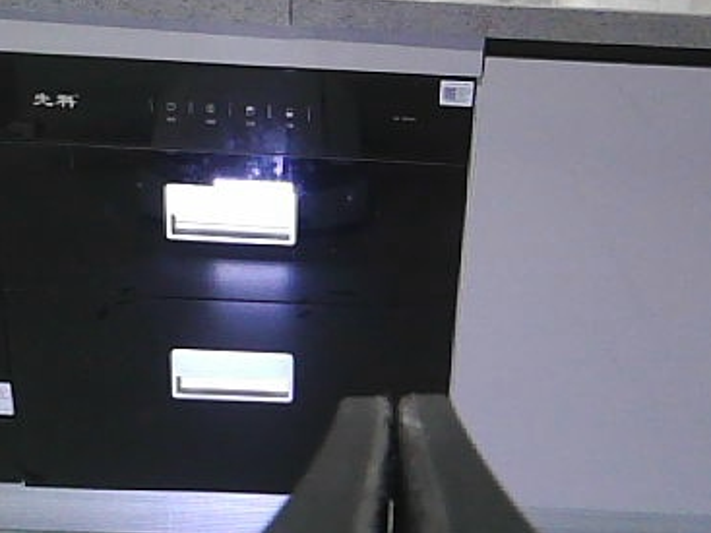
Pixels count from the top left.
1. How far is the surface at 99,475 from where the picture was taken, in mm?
1396 millimeters or so.
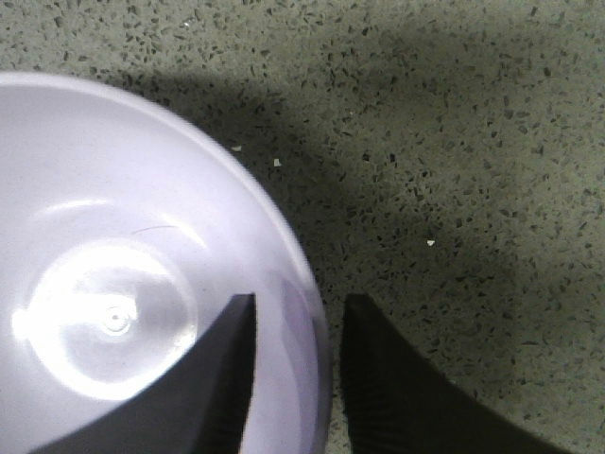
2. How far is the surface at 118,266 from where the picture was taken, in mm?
149 millimeters or so.
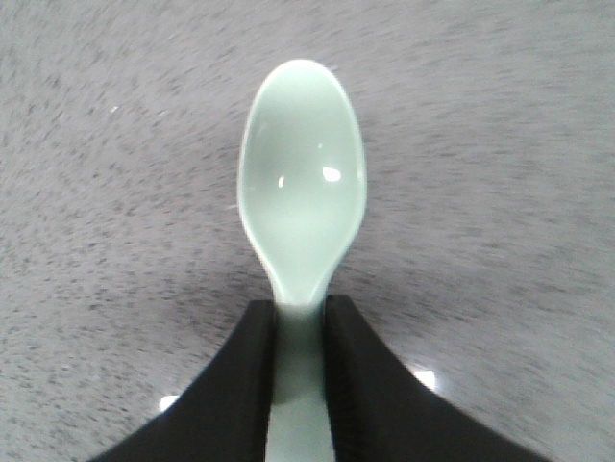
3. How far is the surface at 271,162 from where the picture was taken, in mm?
123 millimeters or so.
